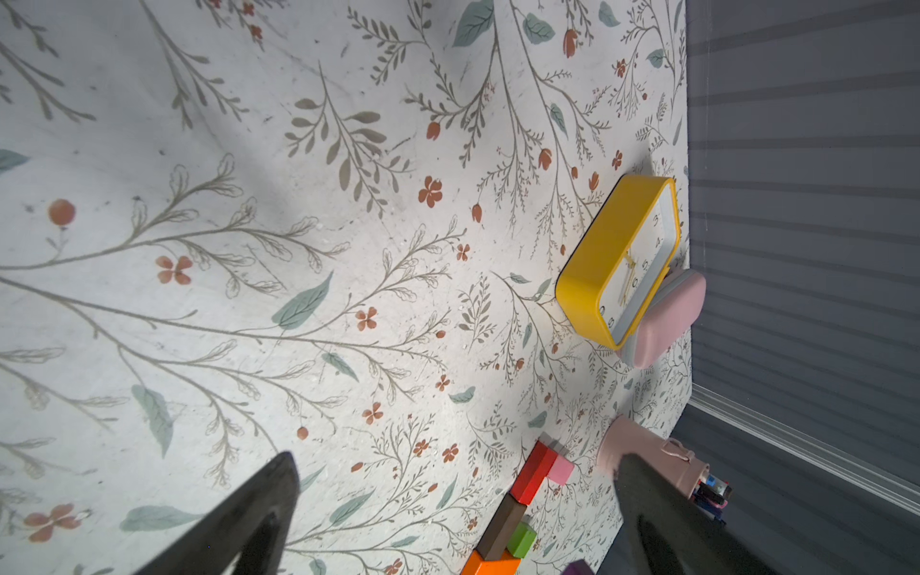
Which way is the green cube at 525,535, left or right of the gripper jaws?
Looks like right.
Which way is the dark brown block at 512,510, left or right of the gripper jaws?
Looks like right.
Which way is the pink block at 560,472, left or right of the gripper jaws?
Looks like right.
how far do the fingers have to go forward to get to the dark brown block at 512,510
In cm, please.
About 13.6 cm.
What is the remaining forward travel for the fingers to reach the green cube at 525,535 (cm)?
The green cube at 525,535: 14.5 cm.
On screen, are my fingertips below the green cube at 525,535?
No.
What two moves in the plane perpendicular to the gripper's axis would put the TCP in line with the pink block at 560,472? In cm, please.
You'd move 11.8 cm right and 26.2 cm down.
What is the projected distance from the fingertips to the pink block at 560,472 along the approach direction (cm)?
Roughly 18.2 cm ahead of the tips.
